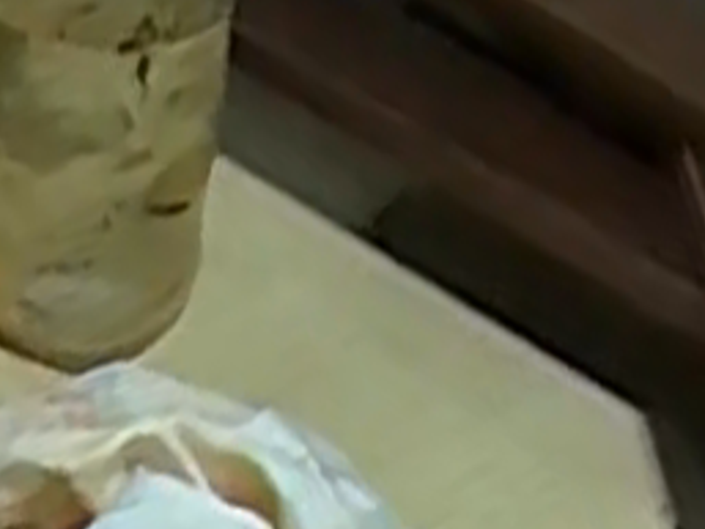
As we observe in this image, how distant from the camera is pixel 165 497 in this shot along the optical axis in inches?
17.32

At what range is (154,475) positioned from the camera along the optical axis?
0.446m

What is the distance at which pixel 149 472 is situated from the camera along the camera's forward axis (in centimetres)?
44.8

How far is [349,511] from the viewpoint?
47.0 cm

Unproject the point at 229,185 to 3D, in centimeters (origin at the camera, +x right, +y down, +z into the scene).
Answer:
(-3.7, -2.4, 64.9)

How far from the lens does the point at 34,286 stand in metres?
0.617

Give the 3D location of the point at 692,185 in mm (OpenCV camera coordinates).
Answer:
(92, -21, 609)

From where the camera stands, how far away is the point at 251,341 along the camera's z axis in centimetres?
64.0

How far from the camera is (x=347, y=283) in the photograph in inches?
25.66

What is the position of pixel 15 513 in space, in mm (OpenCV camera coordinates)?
(-72, 54, 456)

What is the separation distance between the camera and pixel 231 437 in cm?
45.9

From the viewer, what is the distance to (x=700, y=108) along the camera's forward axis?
0.609m
